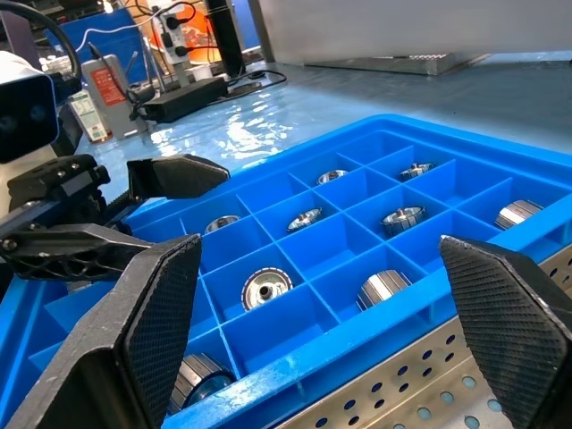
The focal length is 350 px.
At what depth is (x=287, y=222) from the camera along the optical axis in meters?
0.286

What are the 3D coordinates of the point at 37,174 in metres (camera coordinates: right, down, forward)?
(-0.121, -0.021, 0.174)

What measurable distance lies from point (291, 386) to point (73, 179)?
0.149 meters

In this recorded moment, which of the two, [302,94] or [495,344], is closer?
[495,344]

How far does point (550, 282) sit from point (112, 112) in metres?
0.955

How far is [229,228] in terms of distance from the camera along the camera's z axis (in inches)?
10.63

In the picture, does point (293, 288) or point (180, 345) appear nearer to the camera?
point (180, 345)

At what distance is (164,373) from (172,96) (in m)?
0.890

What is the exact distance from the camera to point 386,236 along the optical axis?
0.842 ft

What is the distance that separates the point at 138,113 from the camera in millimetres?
867

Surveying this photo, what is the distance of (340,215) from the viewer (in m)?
0.252

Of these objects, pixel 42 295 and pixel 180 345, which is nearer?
pixel 180 345

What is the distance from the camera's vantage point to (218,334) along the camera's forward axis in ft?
0.615

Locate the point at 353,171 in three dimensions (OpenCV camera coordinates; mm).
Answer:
(62, -38, 299)

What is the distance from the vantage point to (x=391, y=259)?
0.698 ft

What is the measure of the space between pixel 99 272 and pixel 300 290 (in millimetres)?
104

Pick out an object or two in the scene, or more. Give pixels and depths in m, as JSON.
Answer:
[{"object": "blue tray", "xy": [394, 267], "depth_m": 0.210}]

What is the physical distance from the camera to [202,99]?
2.975 ft
